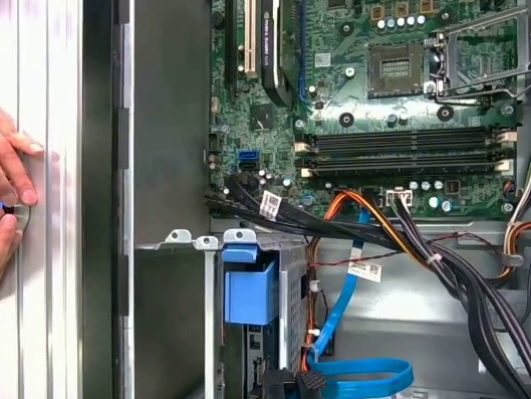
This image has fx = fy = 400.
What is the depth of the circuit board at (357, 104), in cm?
32.0
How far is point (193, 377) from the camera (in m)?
0.33
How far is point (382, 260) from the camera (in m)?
0.34
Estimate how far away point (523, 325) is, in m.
0.24
